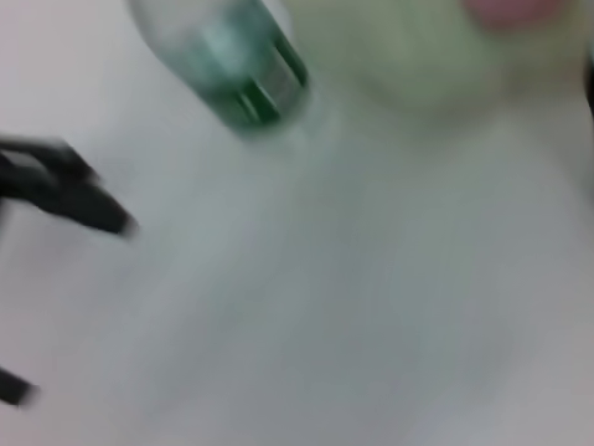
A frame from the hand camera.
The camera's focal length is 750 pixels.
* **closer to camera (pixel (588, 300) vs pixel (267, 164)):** pixel (588, 300)
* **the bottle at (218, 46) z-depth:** 377 millimeters
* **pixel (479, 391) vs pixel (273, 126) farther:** pixel (273, 126)
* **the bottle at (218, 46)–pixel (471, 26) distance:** 153 millimeters
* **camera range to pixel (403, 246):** 401 millimeters
